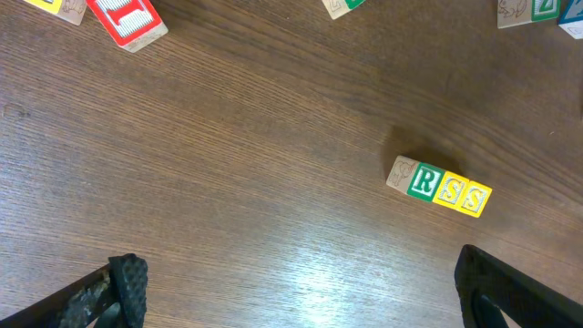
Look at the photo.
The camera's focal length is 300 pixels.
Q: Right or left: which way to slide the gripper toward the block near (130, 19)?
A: I'm going with left.
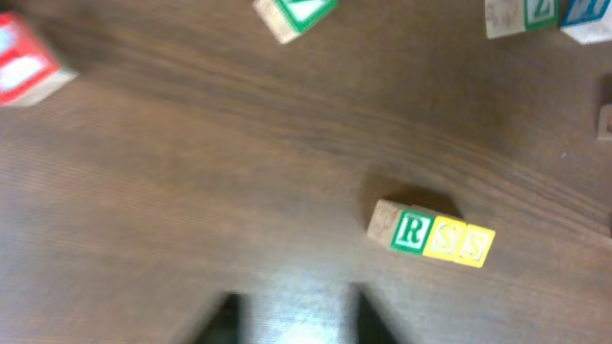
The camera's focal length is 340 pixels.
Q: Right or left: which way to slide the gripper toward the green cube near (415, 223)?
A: I'm going with right.
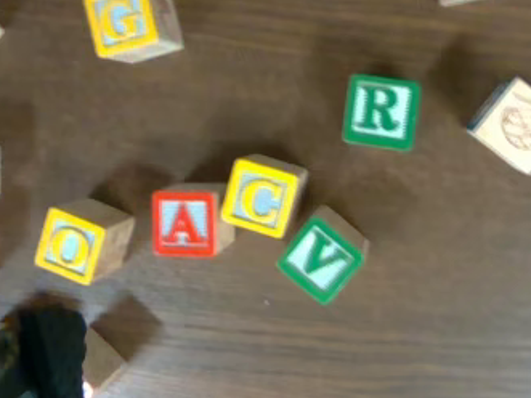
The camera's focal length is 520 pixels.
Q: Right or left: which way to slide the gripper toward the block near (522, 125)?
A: I'm going with right.
